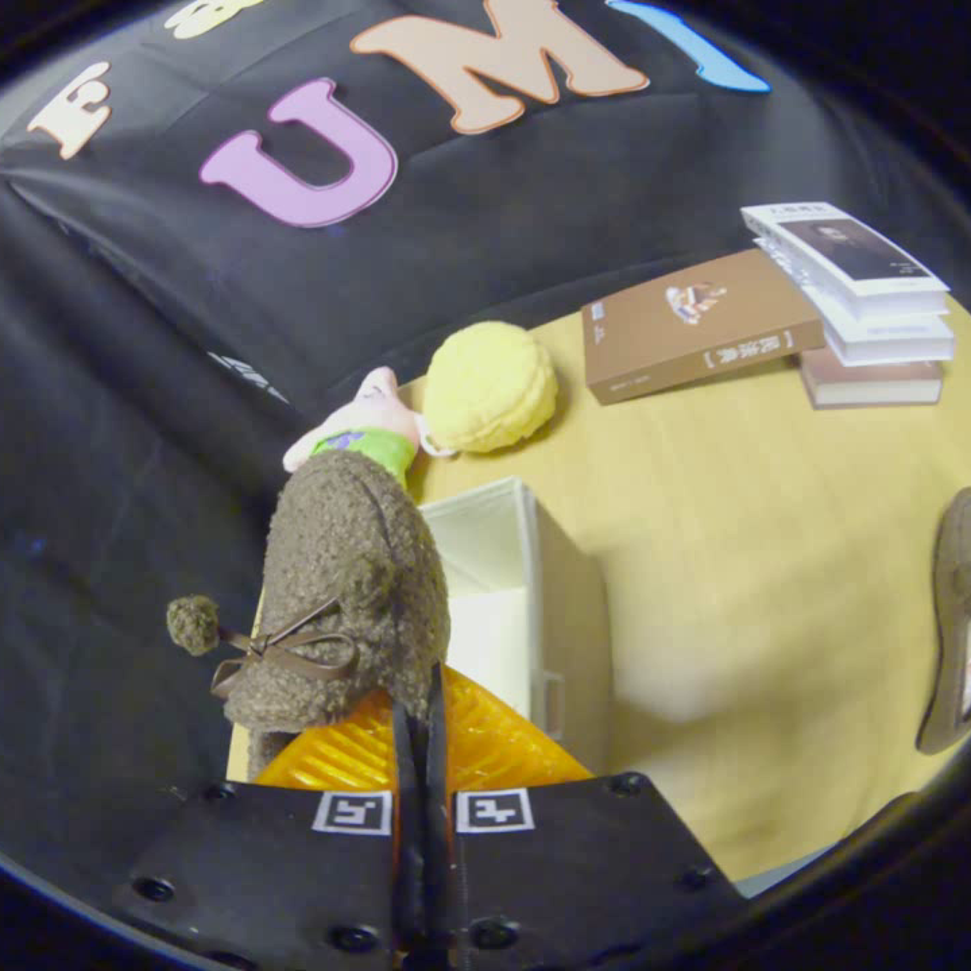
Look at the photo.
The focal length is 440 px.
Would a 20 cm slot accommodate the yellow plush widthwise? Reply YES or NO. YES.
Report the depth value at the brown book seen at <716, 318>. 34.2 cm.
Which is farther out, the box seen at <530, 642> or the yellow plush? The yellow plush.
